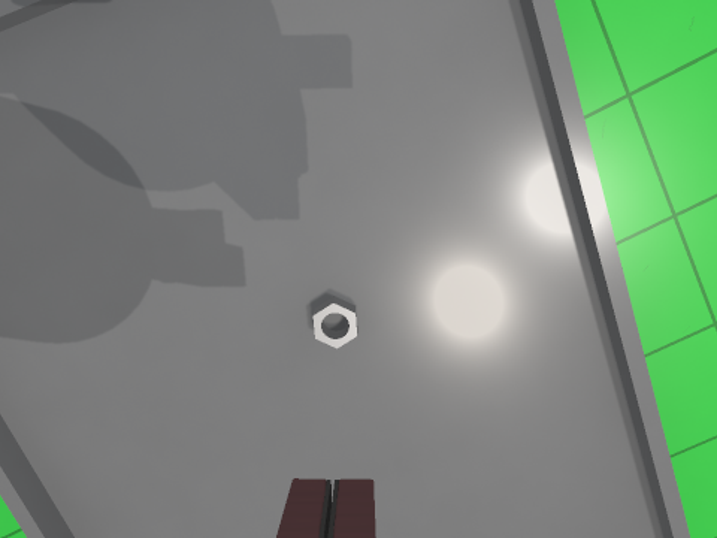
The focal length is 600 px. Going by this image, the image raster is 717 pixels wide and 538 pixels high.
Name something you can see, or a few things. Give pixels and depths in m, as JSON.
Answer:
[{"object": "tray", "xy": [208, 238], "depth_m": 0.226}, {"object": "nut", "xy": [335, 335], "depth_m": 0.231}]

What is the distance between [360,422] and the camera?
24.7 cm

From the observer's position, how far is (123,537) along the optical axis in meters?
0.264

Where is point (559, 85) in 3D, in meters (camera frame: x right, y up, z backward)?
(0.066, 0.060, -0.196)

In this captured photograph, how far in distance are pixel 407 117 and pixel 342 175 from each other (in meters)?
0.031

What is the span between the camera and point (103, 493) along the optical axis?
25.7cm

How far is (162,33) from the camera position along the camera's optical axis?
0.676ft

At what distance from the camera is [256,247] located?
22.7 centimetres

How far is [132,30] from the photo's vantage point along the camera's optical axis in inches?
8.10

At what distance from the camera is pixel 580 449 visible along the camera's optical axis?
0.819 feet

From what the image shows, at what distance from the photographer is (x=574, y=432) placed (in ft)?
0.812

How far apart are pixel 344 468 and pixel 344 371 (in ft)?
0.148

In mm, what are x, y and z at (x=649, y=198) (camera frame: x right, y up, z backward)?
(109, 27, -223)

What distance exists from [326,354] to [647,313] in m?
0.129

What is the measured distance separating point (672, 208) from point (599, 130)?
42 mm
